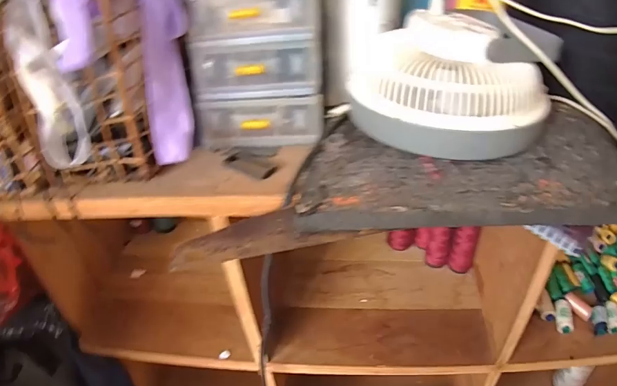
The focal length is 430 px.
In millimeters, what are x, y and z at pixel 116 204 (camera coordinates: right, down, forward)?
(-204, 7, 418)

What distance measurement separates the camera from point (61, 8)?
29.7 cm

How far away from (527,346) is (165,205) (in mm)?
523

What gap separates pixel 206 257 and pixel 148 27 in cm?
21.0

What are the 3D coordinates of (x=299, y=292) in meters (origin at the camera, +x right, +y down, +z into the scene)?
(-0.015, 0.156, 0.656)

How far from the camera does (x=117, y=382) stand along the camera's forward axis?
2.144 feet

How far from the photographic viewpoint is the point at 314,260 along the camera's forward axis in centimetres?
71.4

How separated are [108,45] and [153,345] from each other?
1.482 feet

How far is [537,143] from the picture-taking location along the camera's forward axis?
1.137ft

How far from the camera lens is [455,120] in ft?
1.074

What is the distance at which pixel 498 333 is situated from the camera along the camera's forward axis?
0.508 m

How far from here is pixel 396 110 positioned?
0.343 meters

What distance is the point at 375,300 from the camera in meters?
0.633

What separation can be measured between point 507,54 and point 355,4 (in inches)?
7.11

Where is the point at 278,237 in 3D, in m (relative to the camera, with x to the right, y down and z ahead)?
(-0.024, 0.036, 0.346)

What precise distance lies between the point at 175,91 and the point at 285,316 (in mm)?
381

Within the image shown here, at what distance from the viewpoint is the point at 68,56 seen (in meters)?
0.303
